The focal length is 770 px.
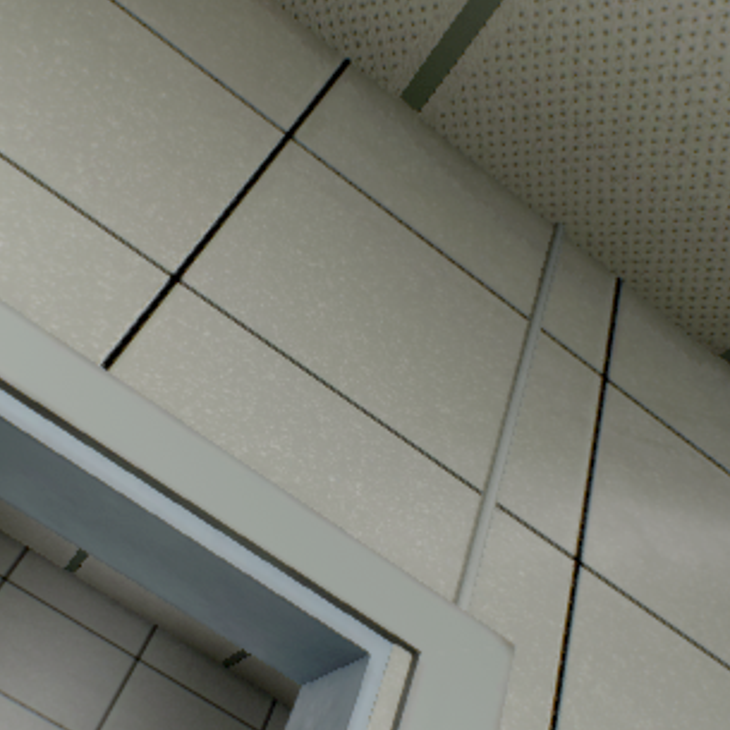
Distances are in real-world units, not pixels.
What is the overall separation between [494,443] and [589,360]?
425mm

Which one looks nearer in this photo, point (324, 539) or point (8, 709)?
point (324, 539)

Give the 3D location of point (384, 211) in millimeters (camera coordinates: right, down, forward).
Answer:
(29, -290, 1561)

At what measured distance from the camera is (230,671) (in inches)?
162

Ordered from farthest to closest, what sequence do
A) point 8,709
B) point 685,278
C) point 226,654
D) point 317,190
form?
1. point 226,654
2. point 8,709
3. point 685,278
4. point 317,190

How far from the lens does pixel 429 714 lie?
3.17ft

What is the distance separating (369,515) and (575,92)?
107 centimetres

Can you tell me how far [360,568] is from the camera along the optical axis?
3.39 feet

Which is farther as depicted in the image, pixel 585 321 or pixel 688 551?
pixel 585 321

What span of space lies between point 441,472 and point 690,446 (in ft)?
2.41

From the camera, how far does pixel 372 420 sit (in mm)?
1230

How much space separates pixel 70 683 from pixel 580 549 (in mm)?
3234

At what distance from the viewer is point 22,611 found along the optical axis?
145 inches

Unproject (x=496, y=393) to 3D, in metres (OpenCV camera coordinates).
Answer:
(0.24, 0.06, 1.44)

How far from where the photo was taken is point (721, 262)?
185cm

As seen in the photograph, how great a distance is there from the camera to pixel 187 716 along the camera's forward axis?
3.85 meters

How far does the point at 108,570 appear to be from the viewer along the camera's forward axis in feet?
12.4

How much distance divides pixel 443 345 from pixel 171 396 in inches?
22.5

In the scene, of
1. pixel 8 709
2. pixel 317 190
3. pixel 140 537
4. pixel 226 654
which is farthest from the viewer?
pixel 226 654

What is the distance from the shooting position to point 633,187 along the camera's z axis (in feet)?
5.91

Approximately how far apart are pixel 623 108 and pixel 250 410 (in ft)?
3.57

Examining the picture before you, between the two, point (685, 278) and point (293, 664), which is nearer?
point (293, 664)

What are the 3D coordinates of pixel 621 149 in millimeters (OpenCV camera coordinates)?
(536, -445, 1757)
